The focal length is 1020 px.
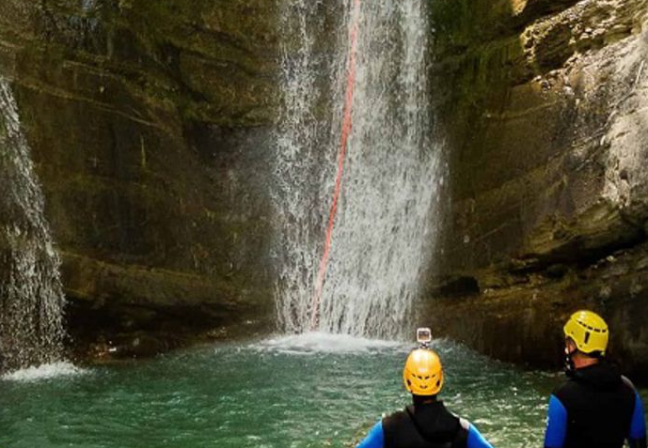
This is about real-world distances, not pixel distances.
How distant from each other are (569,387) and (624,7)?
22.6ft

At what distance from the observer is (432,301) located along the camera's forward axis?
1497cm

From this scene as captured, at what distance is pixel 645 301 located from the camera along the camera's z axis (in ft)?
36.0

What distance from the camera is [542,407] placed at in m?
10.4

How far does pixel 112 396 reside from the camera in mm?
11616

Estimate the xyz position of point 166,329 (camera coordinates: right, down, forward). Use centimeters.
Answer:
(-227, 153, 1474)

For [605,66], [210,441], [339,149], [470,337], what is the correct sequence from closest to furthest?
[210,441] < [605,66] < [470,337] < [339,149]

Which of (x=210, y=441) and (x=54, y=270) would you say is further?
(x=54, y=270)

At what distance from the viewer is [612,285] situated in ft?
38.0

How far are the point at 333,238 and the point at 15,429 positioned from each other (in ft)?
24.0

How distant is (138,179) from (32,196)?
1815mm

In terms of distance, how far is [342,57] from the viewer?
17.0m

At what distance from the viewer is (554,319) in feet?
41.2

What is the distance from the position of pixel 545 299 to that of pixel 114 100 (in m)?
6.53

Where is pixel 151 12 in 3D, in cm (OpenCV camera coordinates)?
(-266, -329, 1562)

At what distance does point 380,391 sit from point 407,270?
162 inches

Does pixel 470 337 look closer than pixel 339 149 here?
Yes

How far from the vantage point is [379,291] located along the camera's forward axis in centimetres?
1564

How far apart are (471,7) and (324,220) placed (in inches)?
157

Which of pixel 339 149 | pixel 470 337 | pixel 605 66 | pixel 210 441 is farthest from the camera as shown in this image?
pixel 339 149

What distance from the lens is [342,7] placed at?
56.2ft

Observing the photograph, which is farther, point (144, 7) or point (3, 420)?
point (144, 7)

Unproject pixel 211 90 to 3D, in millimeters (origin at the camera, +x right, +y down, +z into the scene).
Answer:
(-1797, -2131, 16189)
